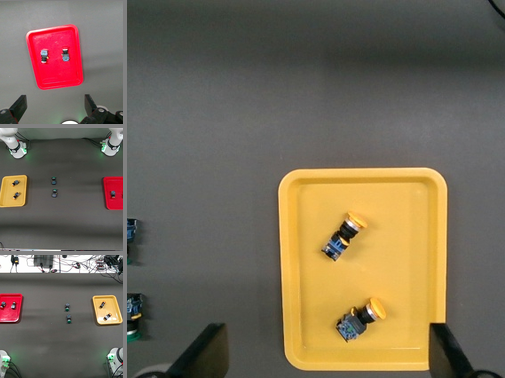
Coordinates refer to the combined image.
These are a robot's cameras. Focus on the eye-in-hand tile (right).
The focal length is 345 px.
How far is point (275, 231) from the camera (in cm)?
58.4
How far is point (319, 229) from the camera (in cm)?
57.7
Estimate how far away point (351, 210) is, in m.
0.572
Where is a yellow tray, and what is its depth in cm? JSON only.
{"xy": [413, 265], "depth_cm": 57.6}
